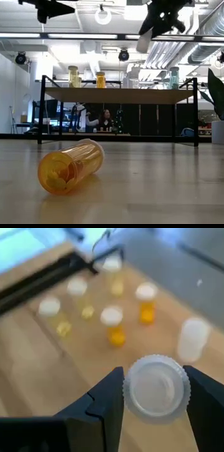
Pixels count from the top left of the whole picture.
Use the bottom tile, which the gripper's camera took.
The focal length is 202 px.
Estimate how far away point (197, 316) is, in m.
0.323
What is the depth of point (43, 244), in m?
2.261
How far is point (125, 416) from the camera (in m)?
0.246
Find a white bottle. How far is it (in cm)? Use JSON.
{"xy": [156, 386], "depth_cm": 9.1}
